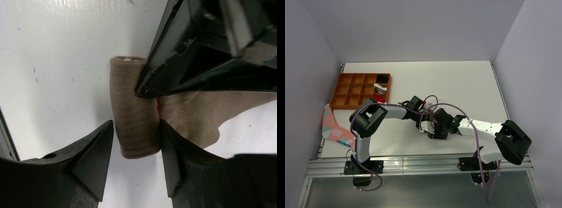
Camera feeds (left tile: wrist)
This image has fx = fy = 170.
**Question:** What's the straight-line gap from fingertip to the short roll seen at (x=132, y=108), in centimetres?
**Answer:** Approximately 2.2 centimetres

